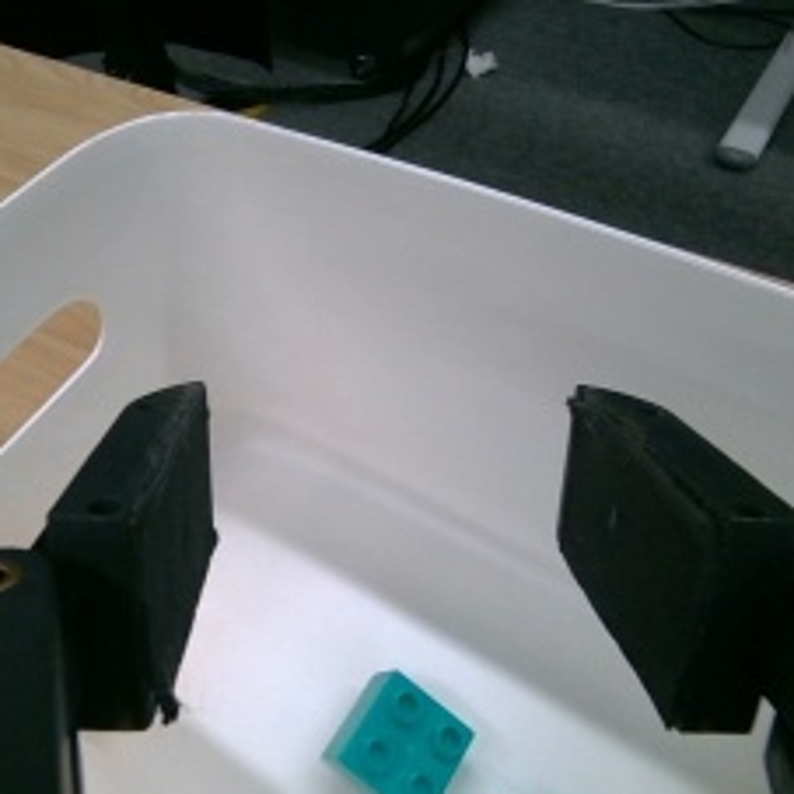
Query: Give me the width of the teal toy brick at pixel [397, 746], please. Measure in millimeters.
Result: 33 millimeters or so.
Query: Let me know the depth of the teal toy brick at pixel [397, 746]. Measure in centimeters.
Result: I'd estimate 22.5 centimeters.
